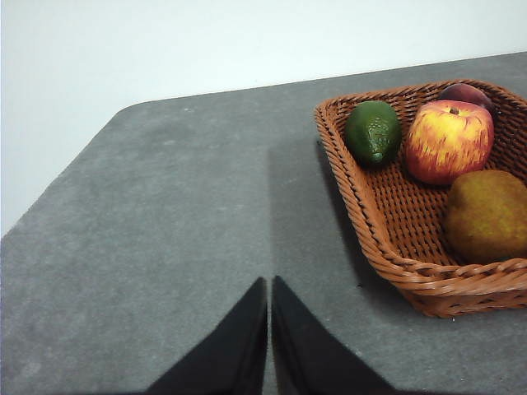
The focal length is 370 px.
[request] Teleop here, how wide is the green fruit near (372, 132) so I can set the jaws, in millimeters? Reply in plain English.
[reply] The physical width of the green fruit near (372, 132) comes out to 53mm.
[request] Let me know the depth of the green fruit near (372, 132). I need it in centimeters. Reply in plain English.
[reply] Relative to the camera, the green fruit near (372, 132) sits at a depth of 35.5cm.
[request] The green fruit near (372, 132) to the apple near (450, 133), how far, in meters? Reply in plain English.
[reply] The distance separating the green fruit near (372, 132) and the apple near (450, 133) is roughly 0.072m.
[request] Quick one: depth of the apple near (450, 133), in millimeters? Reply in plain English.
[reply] The apple near (450, 133) has a depth from the camera of 303mm.
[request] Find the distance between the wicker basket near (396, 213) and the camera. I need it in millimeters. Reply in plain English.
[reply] Along the camera's viewing axis, the wicker basket near (396, 213) is 317mm out.
